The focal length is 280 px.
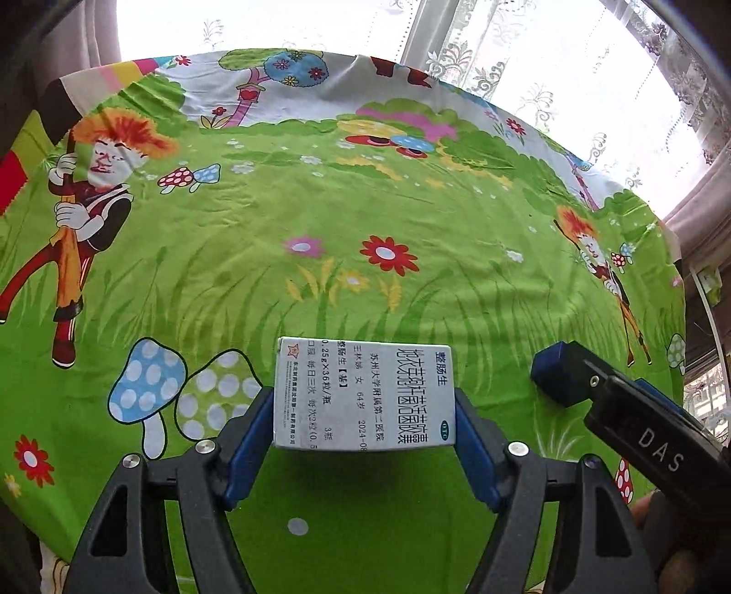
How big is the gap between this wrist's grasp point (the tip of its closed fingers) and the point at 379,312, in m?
0.055

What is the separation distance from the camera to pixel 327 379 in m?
0.096

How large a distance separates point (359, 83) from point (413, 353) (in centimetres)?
42.3

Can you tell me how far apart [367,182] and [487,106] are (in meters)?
0.360

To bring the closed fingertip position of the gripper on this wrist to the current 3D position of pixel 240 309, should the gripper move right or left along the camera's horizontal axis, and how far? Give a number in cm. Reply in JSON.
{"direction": "left", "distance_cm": 6.8}

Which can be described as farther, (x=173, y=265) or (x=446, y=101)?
(x=446, y=101)

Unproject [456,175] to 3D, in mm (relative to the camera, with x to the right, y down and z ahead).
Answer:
(108, -159, 278)

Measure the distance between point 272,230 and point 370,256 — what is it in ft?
0.231

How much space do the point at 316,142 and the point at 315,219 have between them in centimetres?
12.6

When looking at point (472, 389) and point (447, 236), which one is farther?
point (447, 236)

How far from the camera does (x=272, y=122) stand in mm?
266

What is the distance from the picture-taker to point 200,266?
15.7 cm

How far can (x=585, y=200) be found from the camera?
365 millimetres

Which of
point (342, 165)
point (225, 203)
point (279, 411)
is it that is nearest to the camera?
point (279, 411)

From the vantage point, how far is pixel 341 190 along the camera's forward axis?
0.716 ft

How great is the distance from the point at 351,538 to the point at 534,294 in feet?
0.743

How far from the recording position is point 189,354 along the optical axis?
0.430ft

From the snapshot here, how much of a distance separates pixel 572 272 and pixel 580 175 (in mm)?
351

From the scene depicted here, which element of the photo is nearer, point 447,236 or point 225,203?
point 225,203

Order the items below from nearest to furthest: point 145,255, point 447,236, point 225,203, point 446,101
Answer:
point 145,255
point 225,203
point 447,236
point 446,101

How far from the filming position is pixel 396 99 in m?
0.332

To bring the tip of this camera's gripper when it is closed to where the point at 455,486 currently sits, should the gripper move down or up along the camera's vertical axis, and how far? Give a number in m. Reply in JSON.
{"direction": "down", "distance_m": 0.059}

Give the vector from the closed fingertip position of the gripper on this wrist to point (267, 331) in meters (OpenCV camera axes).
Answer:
(-0.051, -0.027, 0.017)

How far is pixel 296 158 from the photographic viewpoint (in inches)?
9.08

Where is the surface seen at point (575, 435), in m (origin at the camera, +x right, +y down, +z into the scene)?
(0.167, 0.092, 0.156)

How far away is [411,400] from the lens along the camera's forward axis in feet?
0.320

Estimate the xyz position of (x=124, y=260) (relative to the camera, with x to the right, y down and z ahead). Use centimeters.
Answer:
(-16.8, -3.9, 14.6)
